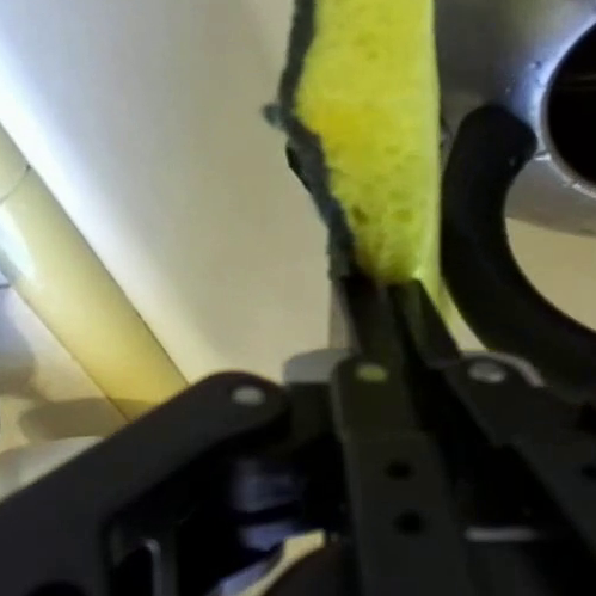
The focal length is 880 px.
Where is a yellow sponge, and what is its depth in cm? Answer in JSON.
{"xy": [360, 103], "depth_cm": 13.4}
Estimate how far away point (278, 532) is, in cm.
12.5
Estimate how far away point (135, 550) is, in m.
0.097
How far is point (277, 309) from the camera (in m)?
0.379
